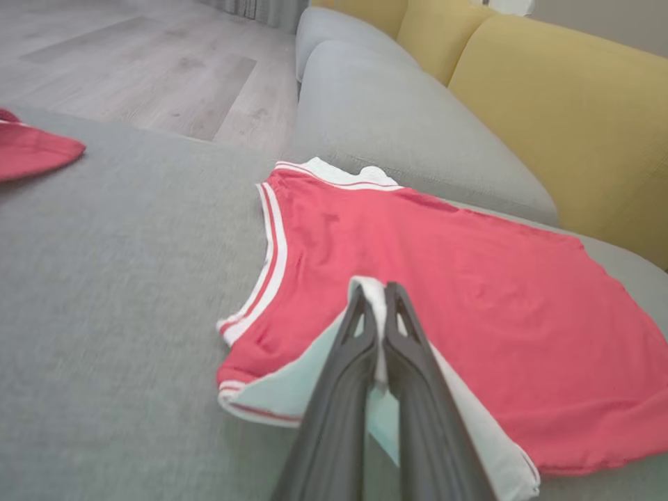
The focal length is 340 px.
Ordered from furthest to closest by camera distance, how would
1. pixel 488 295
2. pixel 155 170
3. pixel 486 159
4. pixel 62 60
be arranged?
pixel 62 60, pixel 486 159, pixel 155 170, pixel 488 295

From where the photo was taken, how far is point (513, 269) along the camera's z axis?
329 mm

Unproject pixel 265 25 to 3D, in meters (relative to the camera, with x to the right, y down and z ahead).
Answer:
(-0.584, -1.949, 3.074)

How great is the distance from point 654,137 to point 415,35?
180.8 cm

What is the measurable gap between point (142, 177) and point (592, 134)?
86.6 cm

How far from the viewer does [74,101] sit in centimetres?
115.3

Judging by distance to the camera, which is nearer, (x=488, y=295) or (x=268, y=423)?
(x=268, y=423)

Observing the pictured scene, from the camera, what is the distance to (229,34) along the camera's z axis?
2.436 metres

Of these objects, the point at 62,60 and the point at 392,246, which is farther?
the point at 62,60

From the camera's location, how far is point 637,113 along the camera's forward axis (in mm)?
611

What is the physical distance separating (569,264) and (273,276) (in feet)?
1.173

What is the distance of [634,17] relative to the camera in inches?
37.74

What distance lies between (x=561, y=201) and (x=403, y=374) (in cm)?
86.6

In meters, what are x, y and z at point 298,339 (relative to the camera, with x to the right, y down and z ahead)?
(-0.020, 0.052, 0.199)

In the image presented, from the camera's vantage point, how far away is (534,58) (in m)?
0.960

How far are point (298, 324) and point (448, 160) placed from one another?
0.543 meters

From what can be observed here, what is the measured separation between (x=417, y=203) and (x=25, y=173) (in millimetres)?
336

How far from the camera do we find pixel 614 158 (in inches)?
25.14

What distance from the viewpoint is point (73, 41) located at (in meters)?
1.547

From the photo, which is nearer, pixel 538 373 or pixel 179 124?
pixel 538 373

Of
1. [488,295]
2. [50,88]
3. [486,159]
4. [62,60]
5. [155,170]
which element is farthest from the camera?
[62,60]

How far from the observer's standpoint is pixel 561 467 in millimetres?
175

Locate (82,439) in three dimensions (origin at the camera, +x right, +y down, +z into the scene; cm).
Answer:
(-10.8, 8.2, 15.2)
